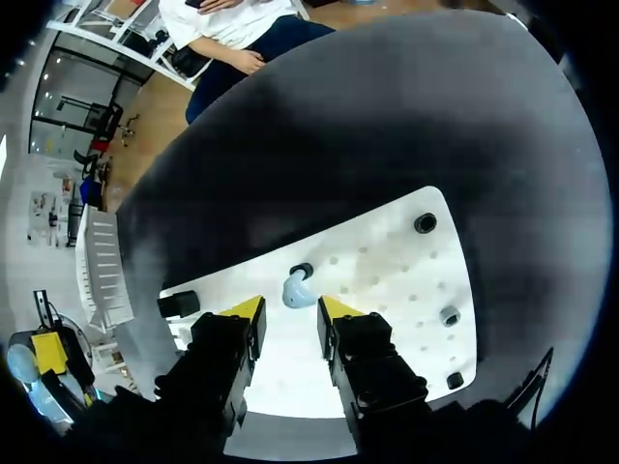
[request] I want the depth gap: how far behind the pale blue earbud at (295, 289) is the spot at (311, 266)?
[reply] 0.021 meters
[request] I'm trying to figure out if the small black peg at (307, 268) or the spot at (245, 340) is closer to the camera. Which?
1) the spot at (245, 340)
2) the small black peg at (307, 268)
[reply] 1) the spot at (245, 340)
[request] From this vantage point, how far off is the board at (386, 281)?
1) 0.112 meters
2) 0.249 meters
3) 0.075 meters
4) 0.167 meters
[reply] 1) 0.112 meters
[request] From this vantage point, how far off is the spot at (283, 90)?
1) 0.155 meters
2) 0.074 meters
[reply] 1) 0.155 meters
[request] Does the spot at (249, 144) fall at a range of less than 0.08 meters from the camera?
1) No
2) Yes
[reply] 1) No
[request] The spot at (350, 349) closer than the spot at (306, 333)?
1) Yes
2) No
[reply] 1) Yes
